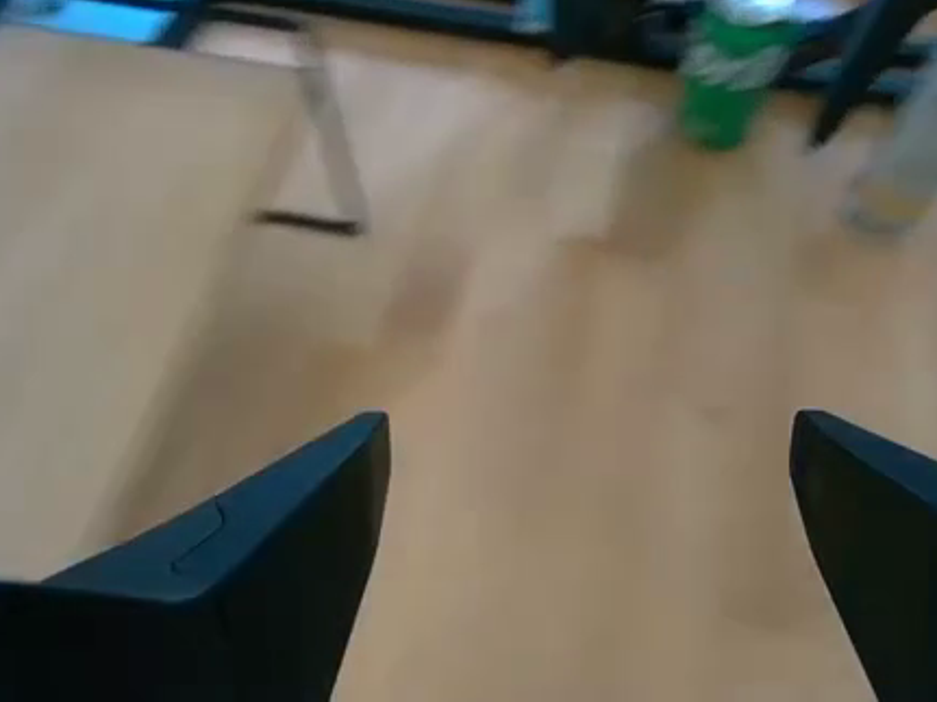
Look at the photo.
Projected onto the approach axis, the distance from the fingertips to the green can comes to 0.409 metres.
The side offset from the fingertips to the green can works out to 0.140 metres to the right.
On the wrist cam picture, the green can is away from where the fingers aim, vertically, by 0.076 metres up.
